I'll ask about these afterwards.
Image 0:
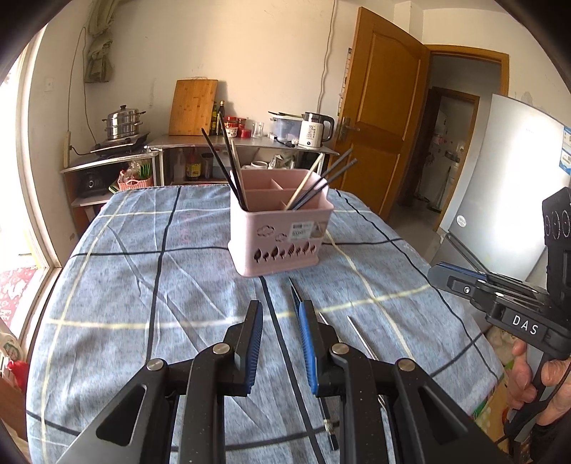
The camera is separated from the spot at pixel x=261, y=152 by 1.61 m.
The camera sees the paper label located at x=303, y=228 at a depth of 0.33 m.
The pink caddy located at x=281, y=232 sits 0.31 m from the camera.
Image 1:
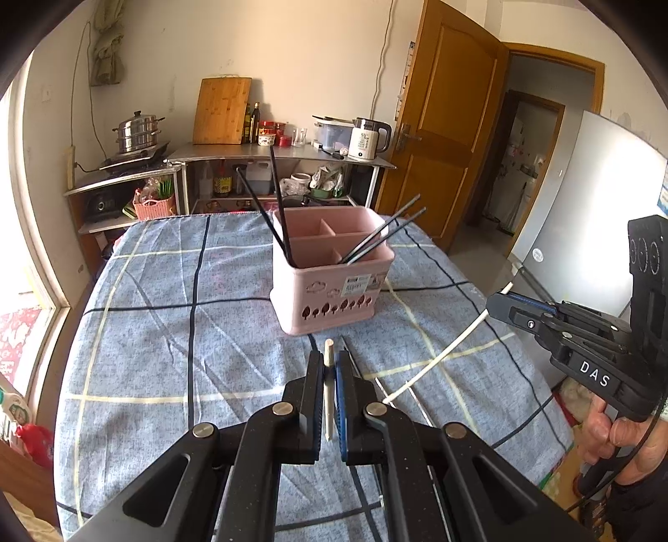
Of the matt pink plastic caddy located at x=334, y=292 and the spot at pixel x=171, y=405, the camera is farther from the matt pink plastic caddy located at x=334, y=292.
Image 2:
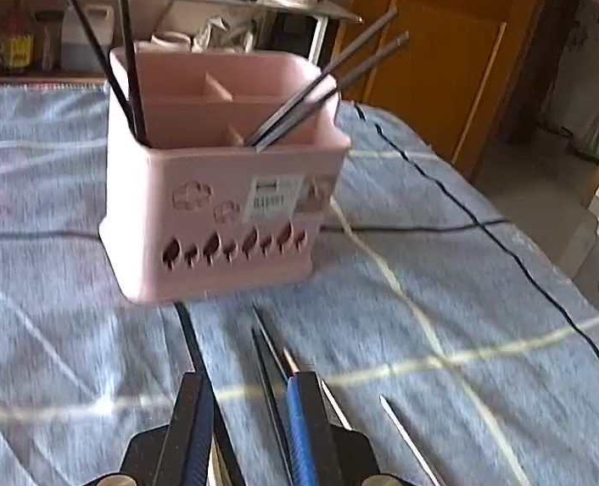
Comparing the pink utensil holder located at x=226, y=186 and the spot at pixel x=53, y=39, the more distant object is the spot at pixel x=53, y=39.
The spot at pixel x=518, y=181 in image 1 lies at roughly 2.76 m from the camera.
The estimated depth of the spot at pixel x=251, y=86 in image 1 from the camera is 1.11 m.
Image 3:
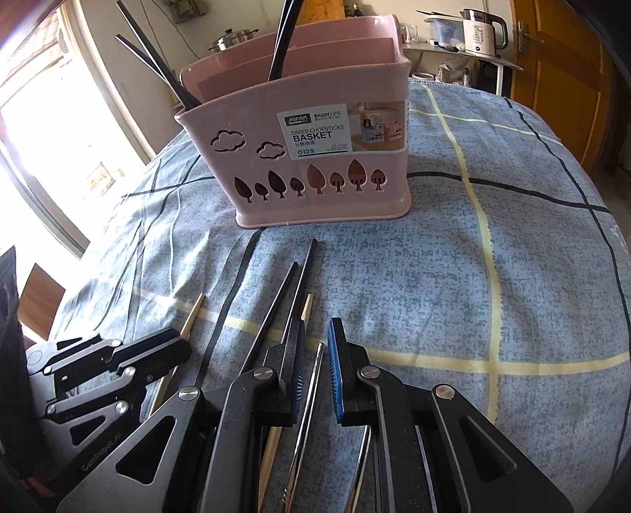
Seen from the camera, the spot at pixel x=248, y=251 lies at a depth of 0.18 m.
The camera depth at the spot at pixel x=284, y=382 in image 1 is 0.28 m.
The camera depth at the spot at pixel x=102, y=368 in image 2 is 0.27 m.
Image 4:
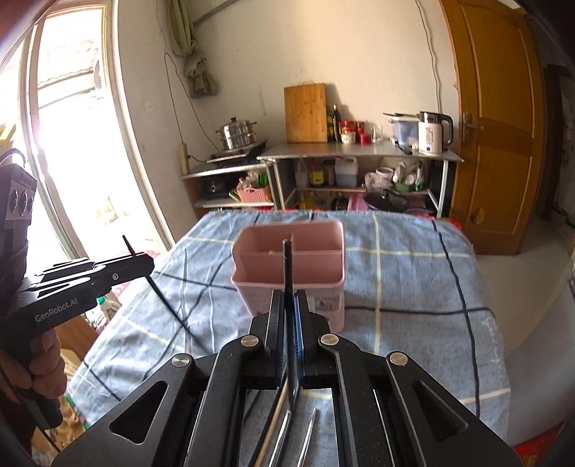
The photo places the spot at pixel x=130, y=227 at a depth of 2.61 m.
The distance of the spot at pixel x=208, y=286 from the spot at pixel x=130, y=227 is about 3.04 m.
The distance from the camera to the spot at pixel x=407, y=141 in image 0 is 1.49 m.
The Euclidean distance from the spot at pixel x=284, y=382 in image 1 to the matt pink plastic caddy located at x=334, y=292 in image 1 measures 0.13 m.
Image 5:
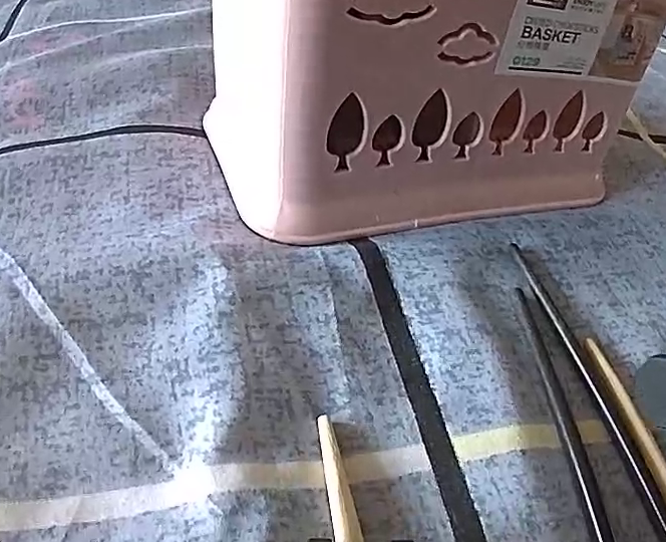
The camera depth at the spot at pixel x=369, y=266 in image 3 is 0.15 m.
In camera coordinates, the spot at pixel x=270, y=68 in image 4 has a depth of 1.31 m.
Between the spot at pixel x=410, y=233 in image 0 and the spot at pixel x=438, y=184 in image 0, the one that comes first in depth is the spot at pixel x=410, y=233 in image 0.
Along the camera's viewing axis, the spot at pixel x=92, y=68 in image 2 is 1.45 m out.
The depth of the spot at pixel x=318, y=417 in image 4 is 0.20 m.
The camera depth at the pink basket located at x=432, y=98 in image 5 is 0.18 m.
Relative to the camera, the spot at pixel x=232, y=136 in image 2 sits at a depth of 0.33 m.
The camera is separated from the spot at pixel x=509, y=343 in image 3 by 0.10 m.
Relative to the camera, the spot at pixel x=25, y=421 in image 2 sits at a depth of 0.23 m.
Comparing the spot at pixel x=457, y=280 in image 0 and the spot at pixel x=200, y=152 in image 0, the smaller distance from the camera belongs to the spot at pixel x=457, y=280 in image 0.
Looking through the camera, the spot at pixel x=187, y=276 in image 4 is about 0.47 m away.
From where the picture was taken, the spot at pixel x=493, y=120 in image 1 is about 1.24 m away.
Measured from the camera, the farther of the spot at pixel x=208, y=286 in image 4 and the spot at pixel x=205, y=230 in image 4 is the spot at pixel x=205, y=230 in image 4.
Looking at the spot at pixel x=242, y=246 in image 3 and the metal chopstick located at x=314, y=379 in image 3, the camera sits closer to the metal chopstick located at x=314, y=379 in image 3.
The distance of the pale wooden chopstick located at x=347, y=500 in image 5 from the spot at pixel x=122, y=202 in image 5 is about 0.13 m.
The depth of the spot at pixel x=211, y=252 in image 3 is 0.19 m.
